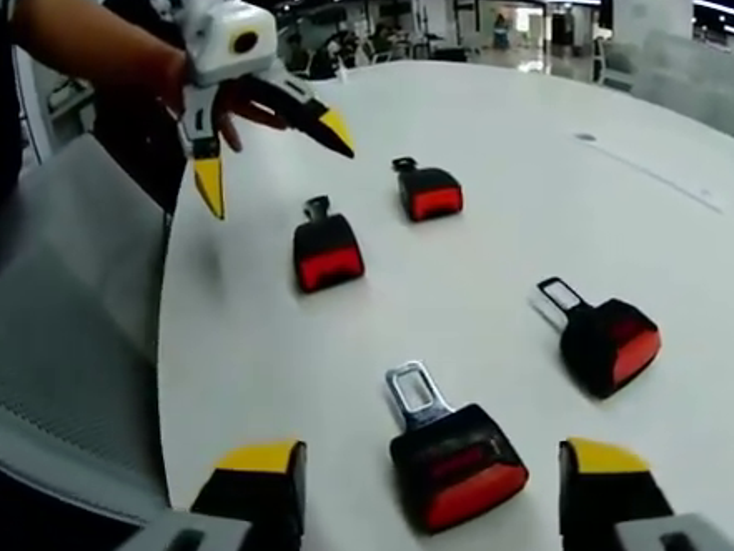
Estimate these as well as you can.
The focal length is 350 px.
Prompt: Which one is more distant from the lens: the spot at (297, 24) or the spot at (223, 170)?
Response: spot at (297, 24)

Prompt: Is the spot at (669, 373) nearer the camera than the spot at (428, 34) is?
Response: Yes

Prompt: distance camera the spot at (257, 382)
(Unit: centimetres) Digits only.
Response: 20.6

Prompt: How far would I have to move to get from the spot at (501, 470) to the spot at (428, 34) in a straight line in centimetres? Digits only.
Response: 625.2

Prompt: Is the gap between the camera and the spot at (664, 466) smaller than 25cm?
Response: Yes

